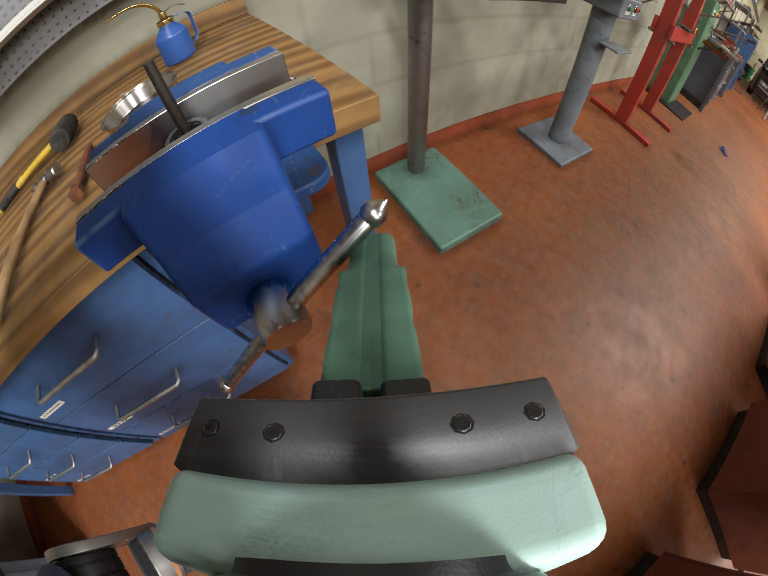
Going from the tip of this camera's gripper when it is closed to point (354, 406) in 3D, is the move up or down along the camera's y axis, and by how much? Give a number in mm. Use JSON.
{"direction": "down", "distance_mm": 45}

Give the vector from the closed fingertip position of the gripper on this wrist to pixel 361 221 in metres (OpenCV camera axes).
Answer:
(-0.004, -0.007, -0.034)

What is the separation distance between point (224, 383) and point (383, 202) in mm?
153

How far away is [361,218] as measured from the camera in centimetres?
13.3

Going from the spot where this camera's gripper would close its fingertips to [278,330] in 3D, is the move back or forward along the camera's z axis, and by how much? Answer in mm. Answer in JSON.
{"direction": "back", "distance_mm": 21}

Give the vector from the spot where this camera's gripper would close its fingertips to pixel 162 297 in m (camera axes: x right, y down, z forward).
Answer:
(-0.335, 0.036, 0.240)

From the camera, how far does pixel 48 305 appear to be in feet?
0.774

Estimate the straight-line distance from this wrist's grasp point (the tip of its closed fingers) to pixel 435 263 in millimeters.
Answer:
1075

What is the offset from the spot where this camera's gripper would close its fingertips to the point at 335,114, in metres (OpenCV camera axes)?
(-0.048, -0.171, 0.147)

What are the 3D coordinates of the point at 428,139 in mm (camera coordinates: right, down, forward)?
(220, -735, 1447)

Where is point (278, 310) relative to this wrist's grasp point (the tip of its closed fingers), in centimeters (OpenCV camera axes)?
(-4.6, 3.2, -1.8)

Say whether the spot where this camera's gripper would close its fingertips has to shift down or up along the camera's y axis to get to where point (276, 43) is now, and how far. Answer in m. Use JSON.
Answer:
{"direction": "up", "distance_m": 0.415}

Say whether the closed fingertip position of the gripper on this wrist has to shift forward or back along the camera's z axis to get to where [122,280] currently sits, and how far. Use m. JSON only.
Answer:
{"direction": "forward", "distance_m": 0.165}

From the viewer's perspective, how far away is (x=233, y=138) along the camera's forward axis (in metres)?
0.112

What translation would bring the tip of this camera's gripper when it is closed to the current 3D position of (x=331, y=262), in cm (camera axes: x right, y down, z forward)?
(-1.8, 1.0, -2.5)

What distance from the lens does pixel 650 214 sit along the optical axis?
1.296 metres

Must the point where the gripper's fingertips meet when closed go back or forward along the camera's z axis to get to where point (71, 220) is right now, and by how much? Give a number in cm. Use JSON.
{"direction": "forward", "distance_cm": 11.7}

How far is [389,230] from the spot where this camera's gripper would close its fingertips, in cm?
114.7

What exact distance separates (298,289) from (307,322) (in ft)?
0.060
